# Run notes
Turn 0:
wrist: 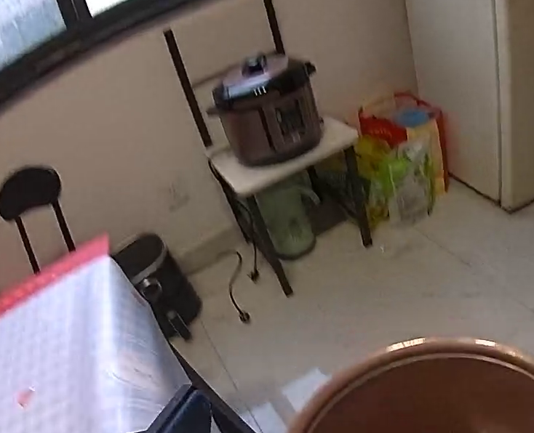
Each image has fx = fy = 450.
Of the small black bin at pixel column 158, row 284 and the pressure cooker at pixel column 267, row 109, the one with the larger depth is the small black bin.
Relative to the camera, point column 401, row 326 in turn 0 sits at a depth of 1.19 m.
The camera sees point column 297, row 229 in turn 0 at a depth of 1.50 m.
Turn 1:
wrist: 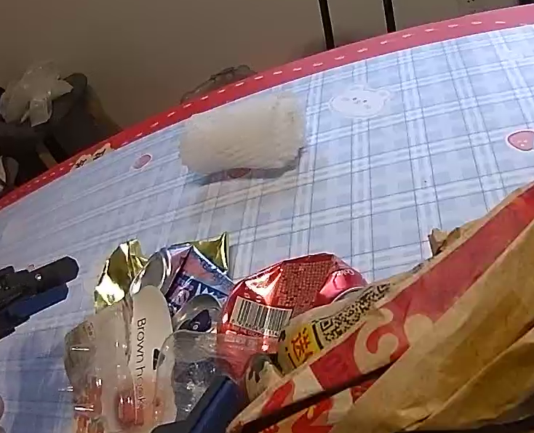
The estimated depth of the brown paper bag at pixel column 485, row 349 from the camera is 0.07 m.
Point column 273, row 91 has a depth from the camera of 0.52 m.
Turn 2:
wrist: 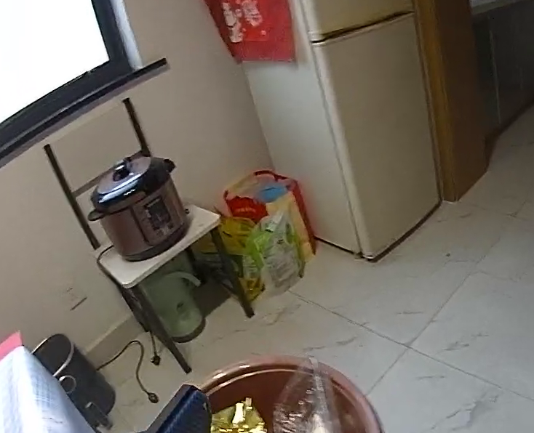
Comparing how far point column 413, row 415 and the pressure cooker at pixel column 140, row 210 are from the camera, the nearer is point column 413, row 415.
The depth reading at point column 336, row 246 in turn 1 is 0.33 m.
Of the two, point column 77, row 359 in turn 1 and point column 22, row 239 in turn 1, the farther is point column 22, row 239 in turn 1.
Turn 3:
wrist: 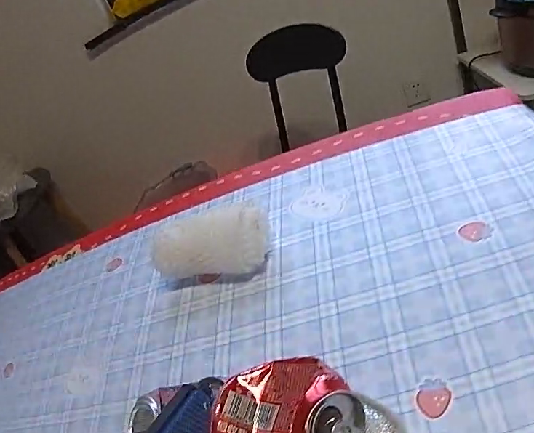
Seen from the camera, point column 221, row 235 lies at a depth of 0.43 m.
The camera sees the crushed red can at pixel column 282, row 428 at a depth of 0.24 m.
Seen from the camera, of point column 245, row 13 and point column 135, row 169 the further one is point column 135, row 169.
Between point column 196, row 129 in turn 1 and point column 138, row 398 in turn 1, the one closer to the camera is point column 138, row 398 in turn 1.
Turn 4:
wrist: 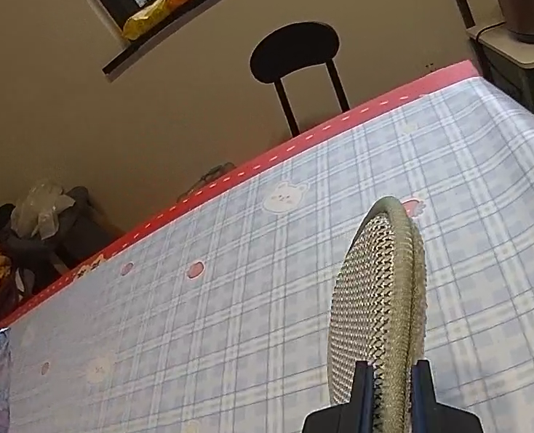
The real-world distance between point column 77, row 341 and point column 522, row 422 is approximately 0.60 m.
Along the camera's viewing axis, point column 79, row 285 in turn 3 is 0.59 m out.
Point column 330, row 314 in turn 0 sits 1.32 m from the camera.
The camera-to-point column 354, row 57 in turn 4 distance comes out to 1.32 m.
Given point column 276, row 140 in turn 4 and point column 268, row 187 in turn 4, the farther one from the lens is point column 276, row 140 in turn 4.
